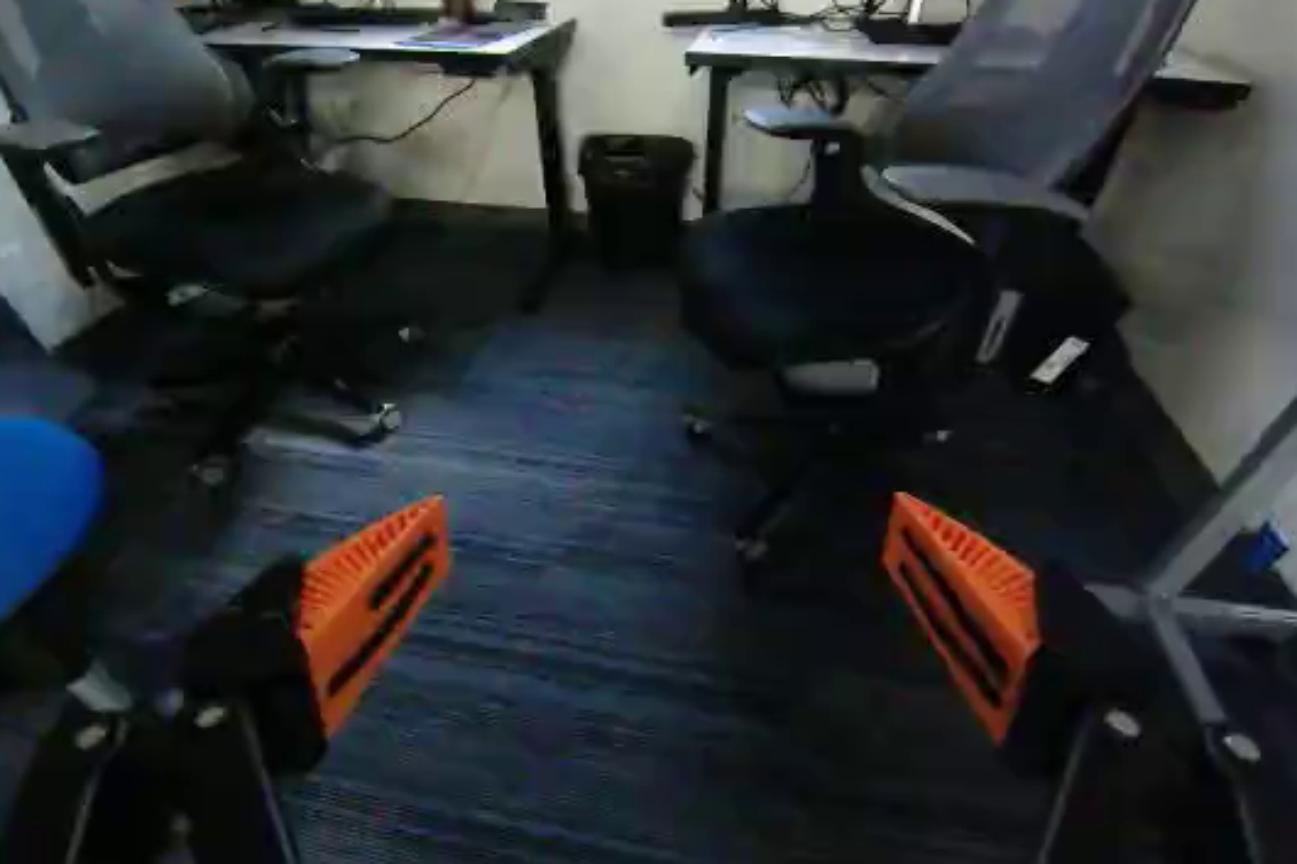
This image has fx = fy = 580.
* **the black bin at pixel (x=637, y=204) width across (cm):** 31.2
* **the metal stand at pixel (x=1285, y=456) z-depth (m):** 0.748
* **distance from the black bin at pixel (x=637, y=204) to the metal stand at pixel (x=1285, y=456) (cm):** 164.3
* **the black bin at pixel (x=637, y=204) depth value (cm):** 194.4
